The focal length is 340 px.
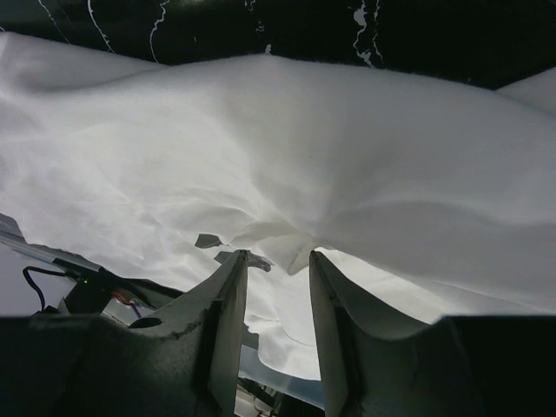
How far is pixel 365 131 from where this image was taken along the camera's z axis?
0.338 ft

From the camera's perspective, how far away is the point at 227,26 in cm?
11.8

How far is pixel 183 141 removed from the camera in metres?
0.161

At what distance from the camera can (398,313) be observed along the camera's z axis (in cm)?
8.1

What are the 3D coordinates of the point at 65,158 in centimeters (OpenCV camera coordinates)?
(-15.3, -3.8, 23.9)

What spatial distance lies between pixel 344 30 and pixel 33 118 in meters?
0.158

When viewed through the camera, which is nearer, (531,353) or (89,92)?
(531,353)

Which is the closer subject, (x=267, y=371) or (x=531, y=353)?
(x=531, y=353)

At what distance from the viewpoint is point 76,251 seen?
1.507ft

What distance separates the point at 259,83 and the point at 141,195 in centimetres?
15.7

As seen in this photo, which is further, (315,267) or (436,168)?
(315,267)

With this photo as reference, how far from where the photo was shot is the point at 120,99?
0.120m

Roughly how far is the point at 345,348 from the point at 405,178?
0.210 ft

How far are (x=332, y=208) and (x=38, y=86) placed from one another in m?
0.136

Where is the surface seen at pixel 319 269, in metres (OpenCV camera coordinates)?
(0.013, 0.020, 0.118)

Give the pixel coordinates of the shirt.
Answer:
(291, 248)

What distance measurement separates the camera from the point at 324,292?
9.9 centimetres

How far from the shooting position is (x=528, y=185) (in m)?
0.093
